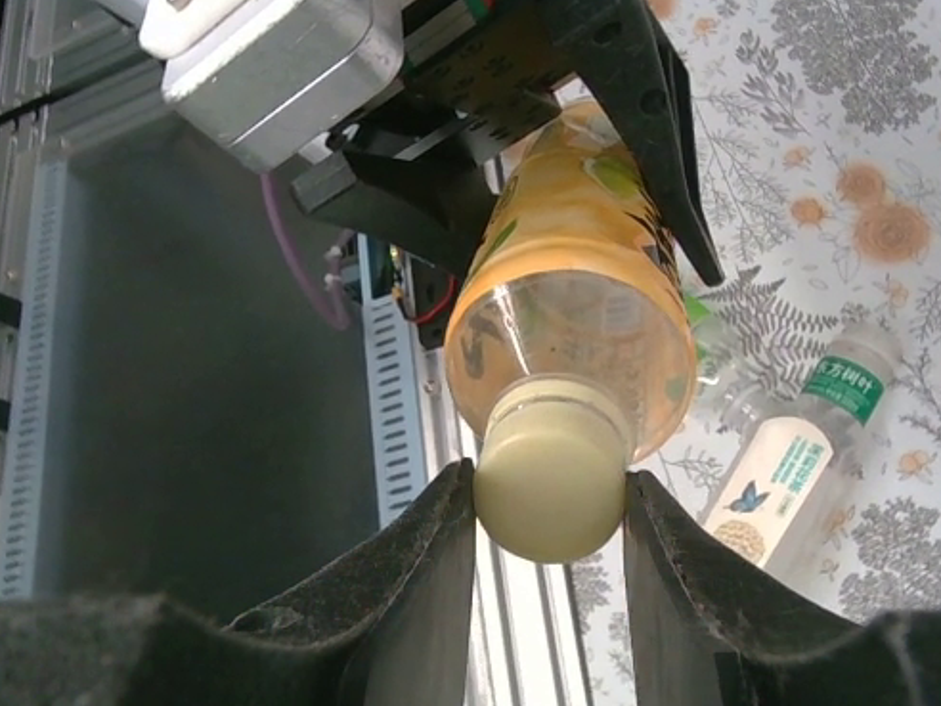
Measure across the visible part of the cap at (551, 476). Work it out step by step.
Physical size ≈ 3.6 cm
Edge pixels: (538, 561), (566, 380)
Apparent size = √((566 - 538)² + (561 - 380)²) = 183 px
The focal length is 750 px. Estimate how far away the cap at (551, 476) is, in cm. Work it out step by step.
Depth = focal length · physical size / apparent size = 750 · 3.6 / 183 = 14.8 cm
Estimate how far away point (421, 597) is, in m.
0.085
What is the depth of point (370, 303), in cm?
60.9
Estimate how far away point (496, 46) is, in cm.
19.3
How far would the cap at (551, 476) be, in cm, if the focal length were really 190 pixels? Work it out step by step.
Depth = focal length · physical size / apparent size = 190 · 3.6 / 183 = 3.7 cm
